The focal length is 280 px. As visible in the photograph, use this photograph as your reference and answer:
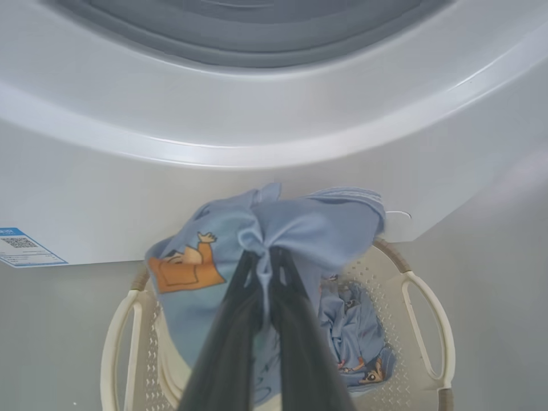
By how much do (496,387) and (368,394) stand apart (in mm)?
232

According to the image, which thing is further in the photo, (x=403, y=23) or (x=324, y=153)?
(x=324, y=153)

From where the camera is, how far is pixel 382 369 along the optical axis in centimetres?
31.9

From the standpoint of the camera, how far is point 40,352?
372mm

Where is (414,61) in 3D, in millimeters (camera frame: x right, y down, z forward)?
(99, -102, 200)

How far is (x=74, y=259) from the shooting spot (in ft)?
1.37

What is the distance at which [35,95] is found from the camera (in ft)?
0.65

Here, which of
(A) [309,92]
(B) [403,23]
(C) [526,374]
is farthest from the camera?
(C) [526,374]

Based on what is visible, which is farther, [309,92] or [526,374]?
[526,374]

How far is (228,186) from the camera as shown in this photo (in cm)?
28.3

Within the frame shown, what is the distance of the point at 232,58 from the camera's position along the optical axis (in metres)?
0.19

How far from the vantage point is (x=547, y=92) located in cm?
20.2

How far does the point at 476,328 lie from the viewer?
1.425 feet

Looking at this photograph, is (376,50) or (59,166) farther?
(59,166)

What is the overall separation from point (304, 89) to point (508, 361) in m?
0.52

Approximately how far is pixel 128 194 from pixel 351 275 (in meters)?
0.30

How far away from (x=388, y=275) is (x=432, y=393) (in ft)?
0.42

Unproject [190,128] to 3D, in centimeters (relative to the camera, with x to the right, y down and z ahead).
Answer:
(-7.0, -6.5, 24.0)

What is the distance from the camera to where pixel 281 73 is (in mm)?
205

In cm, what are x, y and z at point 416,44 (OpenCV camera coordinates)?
(9.5, -10.8, 19.0)

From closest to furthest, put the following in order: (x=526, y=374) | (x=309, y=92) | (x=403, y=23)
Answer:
(x=403, y=23) < (x=309, y=92) < (x=526, y=374)

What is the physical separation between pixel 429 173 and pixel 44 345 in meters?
0.54

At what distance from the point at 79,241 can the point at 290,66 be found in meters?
0.35
